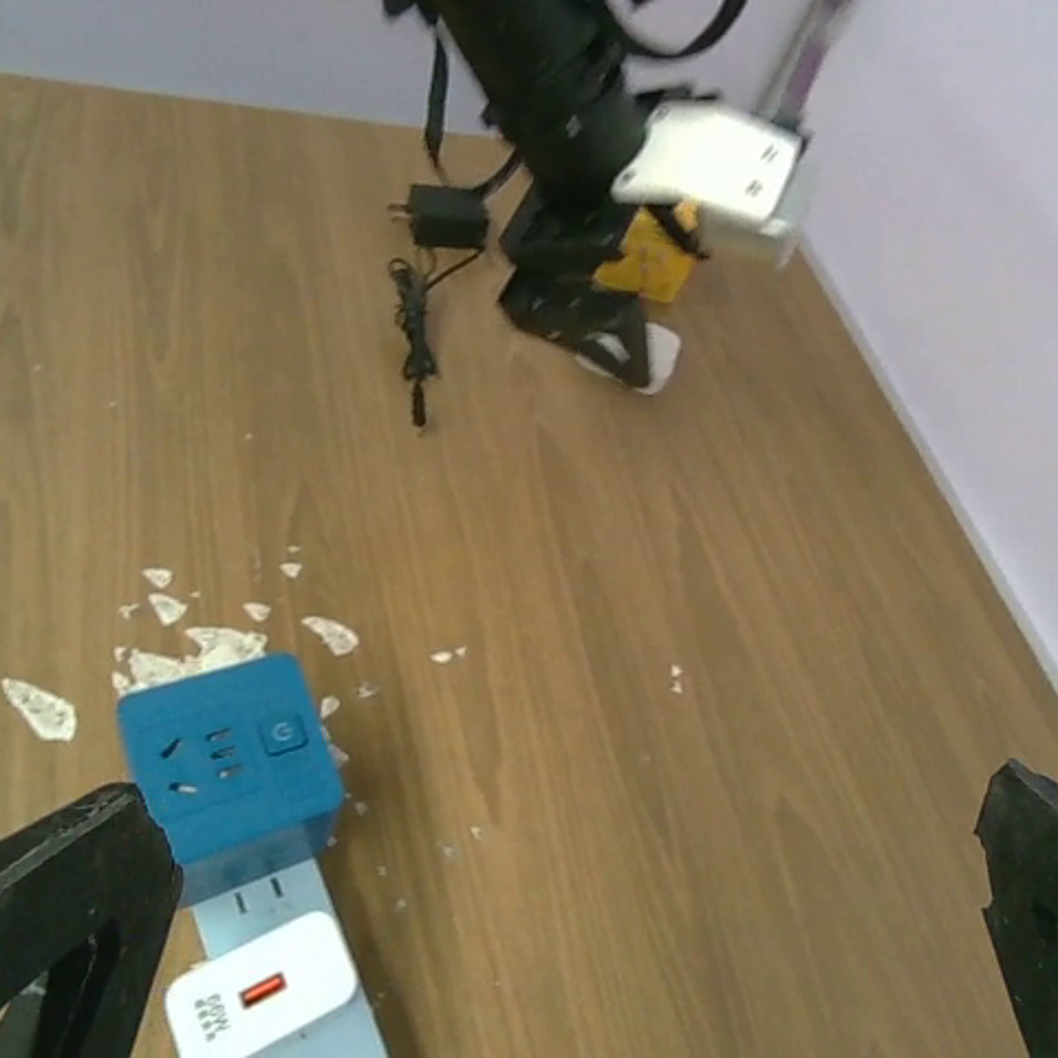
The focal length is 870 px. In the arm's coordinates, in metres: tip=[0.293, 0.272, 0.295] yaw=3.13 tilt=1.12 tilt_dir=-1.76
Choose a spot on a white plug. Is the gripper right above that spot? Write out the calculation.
White plug: at (267, 990)
Where the gripper would land: below the picture
Error right in the picture ~ -0.023 m
Error up in the picture ~ 0.011 m
Picture right, in the arm's axes = (cos(yaw), sin(yaw)) = (cos(3.13), sin(3.13)) = (-1.000, 0.012)
Picture up, in the arm's axes = (-sin(yaw), cos(yaw)) = (-0.012, -1.000)
Move = error right * picture right + error up * picture up = -0.023 * (-1.000, 0.012) + 0.011 * (-0.012, -1.000) = (0.023, -0.011) m
Goal = tip + move = (0.293, 0.272) + (0.023, -0.011) = (0.316, 0.261) m
Length of the move = sqrt(0.023**2 + (-0.011)**2) = 0.025 m
Lined up (within 0.02 m)? 0.025 >= 0.02, so no
